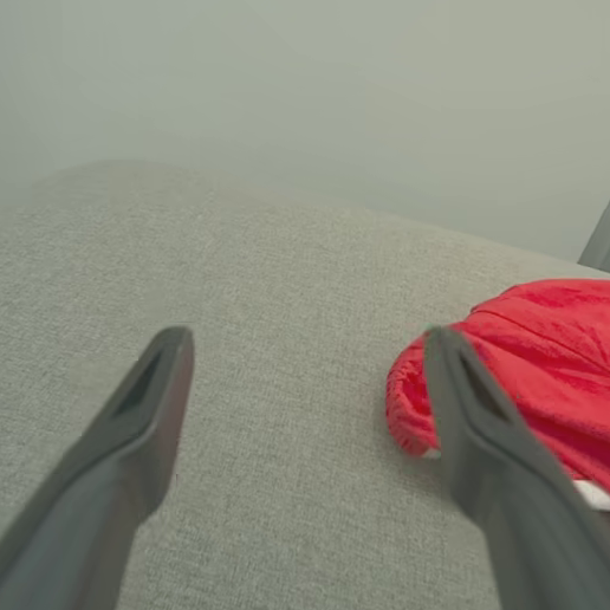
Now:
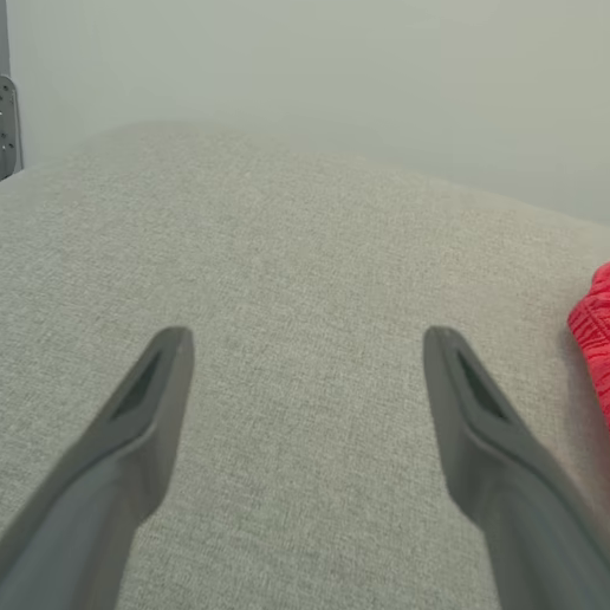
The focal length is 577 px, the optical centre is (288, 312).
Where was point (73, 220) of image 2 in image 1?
[22, 270]
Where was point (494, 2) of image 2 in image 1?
[438, 42]
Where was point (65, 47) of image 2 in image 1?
[18, 85]
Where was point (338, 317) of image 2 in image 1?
[287, 362]
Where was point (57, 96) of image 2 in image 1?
[10, 132]
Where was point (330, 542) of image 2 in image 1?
[278, 594]
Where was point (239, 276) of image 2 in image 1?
[189, 323]
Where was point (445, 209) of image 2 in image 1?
[392, 247]
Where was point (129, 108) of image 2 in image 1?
[84, 144]
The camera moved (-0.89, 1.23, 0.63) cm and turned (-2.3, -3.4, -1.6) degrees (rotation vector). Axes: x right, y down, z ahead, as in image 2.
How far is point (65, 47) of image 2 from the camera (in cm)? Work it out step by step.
In image 1: (18, 85)
Lens distortion: small
With the camera's turn undone = (18, 85) rotated by (2.3, 3.4, 1.6) degrees = (61, 57)
Parallax in y = 57 - 47 = 10 px
Pixels from centre = 57 - 312 = -255 px
Depth = (focal length * move down - pixels from centre * move ahead) / parallax = (577 * 1.23 - (-255) * 0.63) / 10 = (709.71 - (-160.65)) / 10 = 870.36 / 10 = 87.0 cm
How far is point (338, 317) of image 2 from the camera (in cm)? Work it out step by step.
In image 1: (287, 362)
Lens distortion: small
With the camera's turn undone = (287, 362) rotated by (2.3, 3.4, 1.6) degrees = (320, 339)
Parallax in y = 339 - 317 = 22 px
Pixels from centre = 339 - 312 = 27 px
Depth = (focal length * move down - pixels from centre * move ahead) / parallax = (577 * 1.23 - 27 * 0.63) / 22 = (709.71 - 17.01) / 22 = 692.7 / 22 = 31.5 cm
